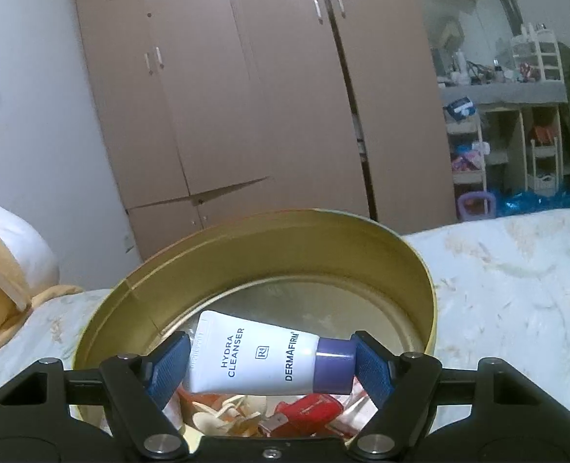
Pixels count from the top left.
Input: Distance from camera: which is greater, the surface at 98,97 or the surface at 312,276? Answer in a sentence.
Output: Ranking the surface at 98,97 and the surface at 312,276 by depth, the farther comes out as the surface at 98,97.
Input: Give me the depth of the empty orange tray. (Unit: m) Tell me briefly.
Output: I don't see an empty orange tray.
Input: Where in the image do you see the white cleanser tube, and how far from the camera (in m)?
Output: 259,357, 0.12 metres
